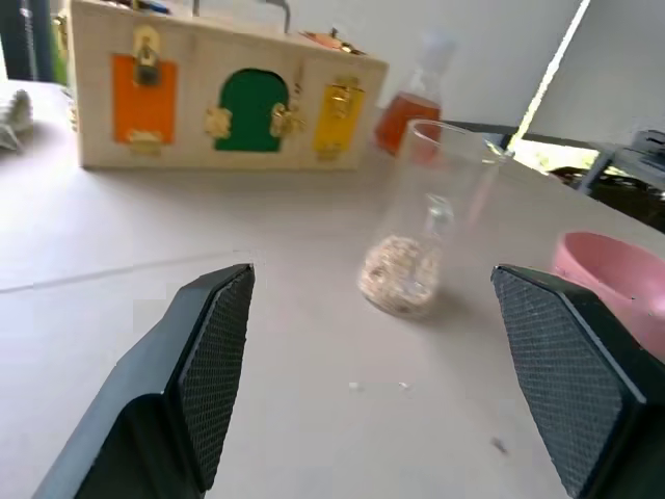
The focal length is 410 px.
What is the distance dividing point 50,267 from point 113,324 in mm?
62

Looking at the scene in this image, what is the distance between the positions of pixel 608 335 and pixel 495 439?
0.184 metres

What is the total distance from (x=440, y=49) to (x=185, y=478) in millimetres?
556

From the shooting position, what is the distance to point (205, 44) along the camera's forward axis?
13.04 inches

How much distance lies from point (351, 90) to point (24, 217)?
1.011ft

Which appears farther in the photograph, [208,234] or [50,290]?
[208,234]

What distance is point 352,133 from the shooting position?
45.8cm

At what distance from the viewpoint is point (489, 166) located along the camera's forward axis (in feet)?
0.815

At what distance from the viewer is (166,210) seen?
32.8 centimetres

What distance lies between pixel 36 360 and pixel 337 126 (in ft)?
1.124

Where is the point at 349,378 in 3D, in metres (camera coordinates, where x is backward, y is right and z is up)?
(-0.234, 0.009, -0.073)

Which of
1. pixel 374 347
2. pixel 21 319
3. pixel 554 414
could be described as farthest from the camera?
pixel 374 347

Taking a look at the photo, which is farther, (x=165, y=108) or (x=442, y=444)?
(x=165, y=108)

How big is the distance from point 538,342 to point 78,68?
0.351 metres

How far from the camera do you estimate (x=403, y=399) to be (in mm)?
231

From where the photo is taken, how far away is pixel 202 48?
33.2 centimetres

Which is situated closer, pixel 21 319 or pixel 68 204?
pixel 21 319

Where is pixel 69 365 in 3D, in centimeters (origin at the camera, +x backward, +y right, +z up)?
(-19.4, -12.6, -5.5)

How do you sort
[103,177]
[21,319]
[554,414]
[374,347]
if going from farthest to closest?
[103,177]
[374,347]
[21,319]
[554,414]

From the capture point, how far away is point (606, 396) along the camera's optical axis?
6.2 centimetres

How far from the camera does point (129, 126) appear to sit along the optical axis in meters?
0.339

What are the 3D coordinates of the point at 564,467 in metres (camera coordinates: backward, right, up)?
(-0.072, 0.041, -0.038)

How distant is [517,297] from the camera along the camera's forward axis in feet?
0.304
